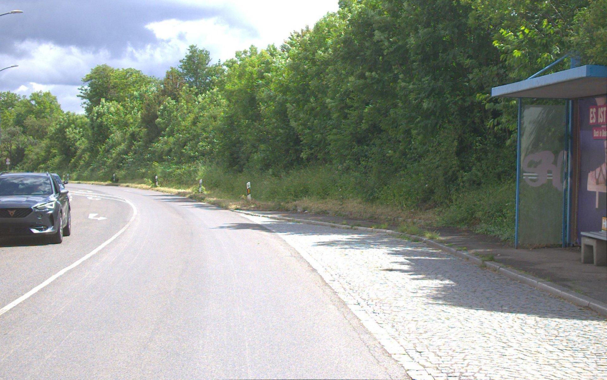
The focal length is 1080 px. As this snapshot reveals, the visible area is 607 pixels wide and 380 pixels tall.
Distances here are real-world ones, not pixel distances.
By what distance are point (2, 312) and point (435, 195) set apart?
67.9 feet

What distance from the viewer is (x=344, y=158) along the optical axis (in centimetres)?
4458

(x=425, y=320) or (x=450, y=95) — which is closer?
(x=425, y=320)

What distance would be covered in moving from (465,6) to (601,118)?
1119 centimetres

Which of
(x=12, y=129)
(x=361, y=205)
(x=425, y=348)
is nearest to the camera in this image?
(x=425, y=348)

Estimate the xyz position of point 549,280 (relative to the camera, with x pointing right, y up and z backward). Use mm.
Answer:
(3376, -1274, -14732)

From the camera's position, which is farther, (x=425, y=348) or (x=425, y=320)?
(x=425, y=320)

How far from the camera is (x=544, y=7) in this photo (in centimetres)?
2577

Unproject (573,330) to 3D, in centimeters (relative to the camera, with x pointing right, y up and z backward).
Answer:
(269, -142, -1075)

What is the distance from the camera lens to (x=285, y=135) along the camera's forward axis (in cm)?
4977

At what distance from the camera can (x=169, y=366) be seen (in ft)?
28.1

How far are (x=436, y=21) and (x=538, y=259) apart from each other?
12.7 metres

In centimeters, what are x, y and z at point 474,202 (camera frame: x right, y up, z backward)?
(418, -38, -2616)

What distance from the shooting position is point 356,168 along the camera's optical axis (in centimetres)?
4022

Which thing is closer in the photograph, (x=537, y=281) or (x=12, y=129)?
(x=12, y=129)

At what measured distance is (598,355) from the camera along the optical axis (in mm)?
9253

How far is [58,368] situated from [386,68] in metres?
22.9

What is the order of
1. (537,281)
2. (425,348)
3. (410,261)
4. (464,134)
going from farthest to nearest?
(464,134), (410,261), (537,281), (425,348)

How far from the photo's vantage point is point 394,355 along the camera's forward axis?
29.8ft

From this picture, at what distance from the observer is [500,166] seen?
2800 centimetres

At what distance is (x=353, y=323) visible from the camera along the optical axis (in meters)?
10.8

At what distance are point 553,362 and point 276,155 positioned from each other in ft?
133

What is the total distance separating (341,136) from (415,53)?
9.68 metres
